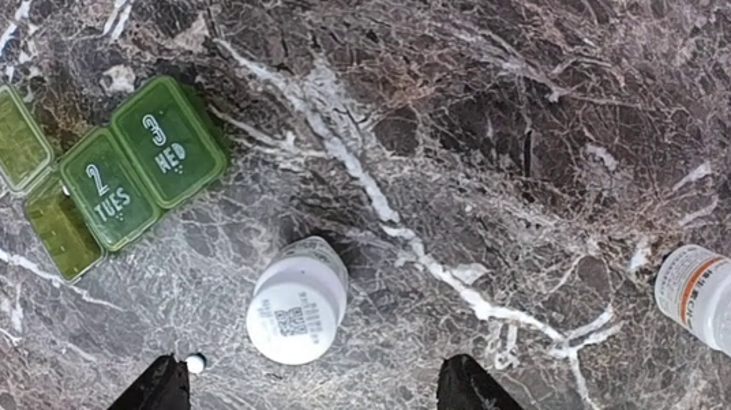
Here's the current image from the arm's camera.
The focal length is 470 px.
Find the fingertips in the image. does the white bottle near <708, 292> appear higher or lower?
Higher
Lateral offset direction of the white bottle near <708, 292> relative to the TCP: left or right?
right
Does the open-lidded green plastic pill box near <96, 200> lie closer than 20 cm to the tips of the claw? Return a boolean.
True
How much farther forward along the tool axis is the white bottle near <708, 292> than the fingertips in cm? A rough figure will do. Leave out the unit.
2
